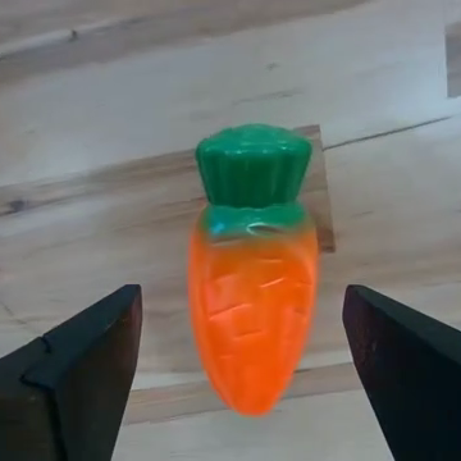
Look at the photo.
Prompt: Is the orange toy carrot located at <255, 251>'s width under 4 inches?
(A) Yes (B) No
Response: (A)

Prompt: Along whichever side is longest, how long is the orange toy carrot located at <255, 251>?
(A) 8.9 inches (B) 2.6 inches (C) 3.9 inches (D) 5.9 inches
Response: (C)

